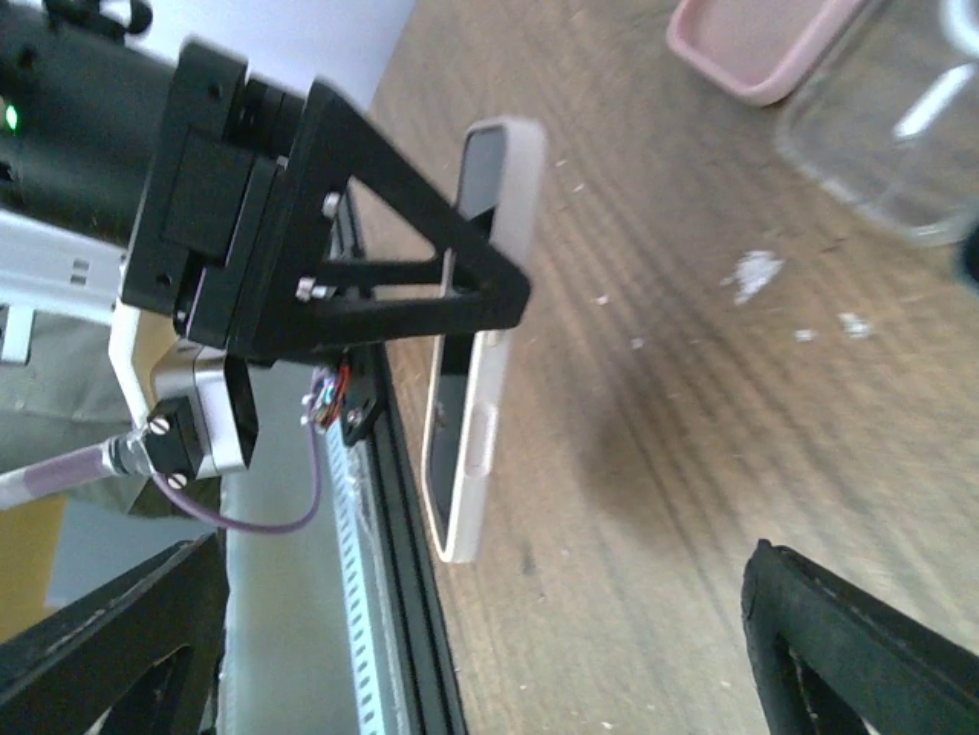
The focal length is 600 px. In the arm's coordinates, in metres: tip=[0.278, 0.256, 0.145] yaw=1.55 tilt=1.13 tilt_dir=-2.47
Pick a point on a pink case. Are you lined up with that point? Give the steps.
Pink case: pixel (750, 46)
Where the gripper would land, going straight down: (872, 581)
Gap right in the picture ≈ -0.005 m
Gap up in the picture ≈ 0.201 m
Picture right, in the arm's axes = (cos(yaw), sin(yaw)) = (cos(1.55), sin(1.55)) = (0.021, 1.000)
Picture up, in the arm's axes = (-sin(yaw), cos(yaw)) = (-1.000, 0.021)
Move = gap right · picture right + gap up · picture up = -0.005 · (0.021, 1.000) + 0.201 · (-1.000, 0.021) = (-0.201, -0.001) m
Goal = tip + move = (0.278, 0.256) + (-0.201, -0.001) = (0.077, 0.255) m
Length of the move = √((-0.201)² + (-0.001)²) = 0.201 m
Lined up (within 0.02 m)? 0.201 ≥ 0.02, so no
